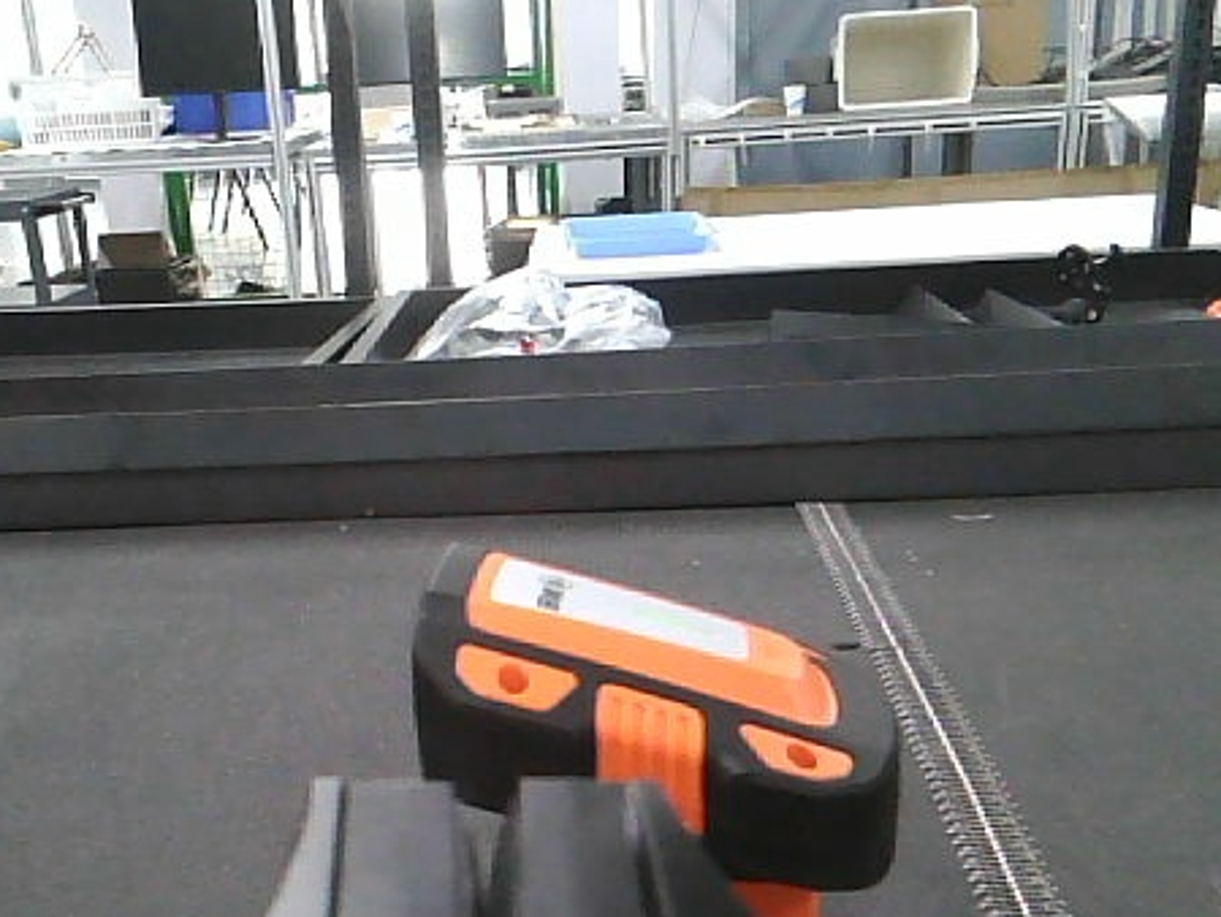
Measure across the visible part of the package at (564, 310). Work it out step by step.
True size: about 26.1 cm
Endpoints: (444, 317), (658, 305)
Apparent size = sqrt((658 - 444)^2 + (317 - 305)^2) = 214 px
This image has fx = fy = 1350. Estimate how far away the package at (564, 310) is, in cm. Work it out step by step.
Distance = focal length * true size / apparent size = 1350 * 26.1 / 214 = 164.6 cm
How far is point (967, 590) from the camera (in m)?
0.715
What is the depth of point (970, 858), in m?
0.493
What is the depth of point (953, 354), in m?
1.048
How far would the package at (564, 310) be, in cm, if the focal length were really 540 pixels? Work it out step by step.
Distance = focal length * true size / apparent size = 540 * 26.1 / 214 = 65.9 cm
